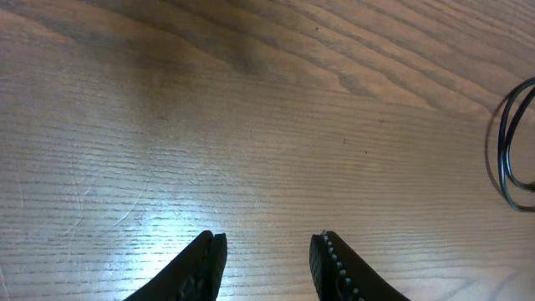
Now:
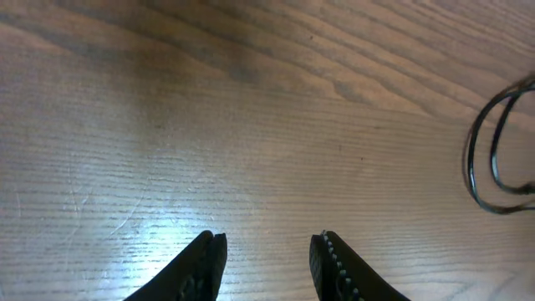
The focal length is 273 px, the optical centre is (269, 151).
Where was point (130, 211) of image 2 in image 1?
[133, 203]
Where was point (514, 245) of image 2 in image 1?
[518, 241]
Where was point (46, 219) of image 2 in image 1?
[48, 210]
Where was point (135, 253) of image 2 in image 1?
[137, 245]
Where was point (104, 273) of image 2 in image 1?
[106, 265]
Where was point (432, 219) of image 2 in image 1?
[436, 214]
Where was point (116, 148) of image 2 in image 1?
[119, 139]
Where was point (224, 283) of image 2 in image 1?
[226, 277]
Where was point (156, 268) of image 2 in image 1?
[160, 261]
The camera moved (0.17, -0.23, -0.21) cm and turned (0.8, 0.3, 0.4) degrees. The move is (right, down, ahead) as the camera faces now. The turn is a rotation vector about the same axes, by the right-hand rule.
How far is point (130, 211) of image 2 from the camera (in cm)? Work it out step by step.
In image 1: (133, 203)
Lens distortion: small
Corrected for the turn = (133, 203) rotated by (-0.8, -0.3, -0.4) degrees = (131, 208)
Parallax in y = 208 - 211 = -3 px, too small to triangulate
Estimated depth ≈ 16.5 cm
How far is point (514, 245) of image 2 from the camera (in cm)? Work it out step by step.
In image 1: (518, 241)
Lens distortion: small
Corrected for the turn = (518, 241) rotated by (-0.8, -0.3, -0.4) degrees = (517, 243)
Parallax in x = 517 - 514 = 3 px, too small to triangulate
Estimated depth ≈ 34.1 cm
